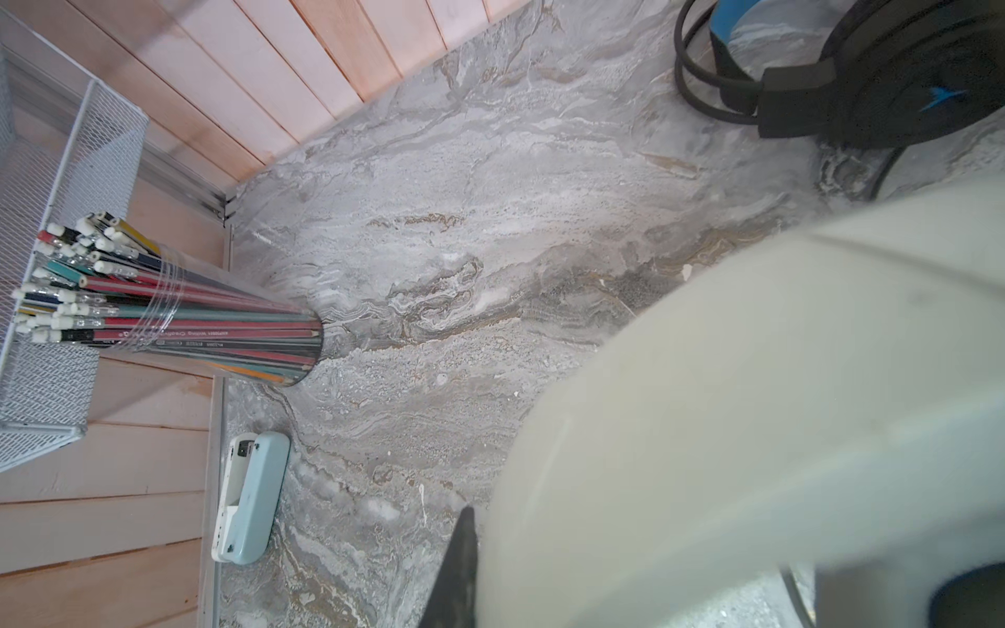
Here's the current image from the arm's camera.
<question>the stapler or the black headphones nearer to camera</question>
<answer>the black headphones</answer>
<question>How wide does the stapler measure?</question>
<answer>2.0 inches</answer>
